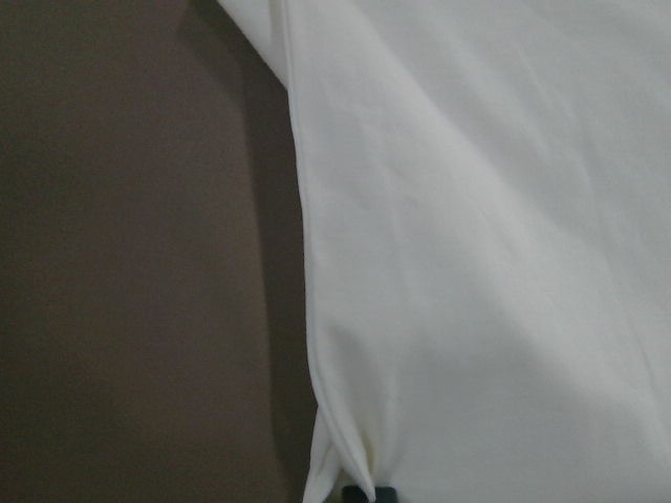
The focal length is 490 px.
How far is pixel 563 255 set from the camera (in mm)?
195

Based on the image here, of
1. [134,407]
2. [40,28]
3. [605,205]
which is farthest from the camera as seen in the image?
[605,205]

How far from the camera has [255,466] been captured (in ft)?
0.520

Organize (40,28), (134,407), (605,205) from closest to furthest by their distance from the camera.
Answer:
(134,407)
(40,28)
(605,205)

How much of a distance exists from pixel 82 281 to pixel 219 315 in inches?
1.82

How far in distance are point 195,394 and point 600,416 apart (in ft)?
0.472

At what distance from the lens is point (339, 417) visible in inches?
6.10

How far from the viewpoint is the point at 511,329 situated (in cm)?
17.5

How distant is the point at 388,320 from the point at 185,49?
0.128m

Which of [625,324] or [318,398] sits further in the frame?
[625,324]

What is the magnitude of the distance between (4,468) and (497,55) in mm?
236

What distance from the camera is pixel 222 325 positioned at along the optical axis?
16.6cm

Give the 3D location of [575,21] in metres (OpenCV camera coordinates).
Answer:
(0.110, -0.107, 0.223)

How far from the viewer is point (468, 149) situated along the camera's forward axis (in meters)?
0.196

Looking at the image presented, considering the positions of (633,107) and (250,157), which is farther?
(633,107)

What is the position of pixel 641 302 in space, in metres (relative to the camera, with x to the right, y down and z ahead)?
(0.123, 0.019, 0.196)

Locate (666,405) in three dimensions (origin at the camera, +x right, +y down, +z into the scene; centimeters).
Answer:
(12.7, 5.8, 18.6)

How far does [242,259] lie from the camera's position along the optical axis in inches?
6.78

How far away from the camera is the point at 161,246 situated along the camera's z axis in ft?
0.553

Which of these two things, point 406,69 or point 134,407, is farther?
point 406,69

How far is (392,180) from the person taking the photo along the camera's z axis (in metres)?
0.183

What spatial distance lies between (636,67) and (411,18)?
0.355 ft
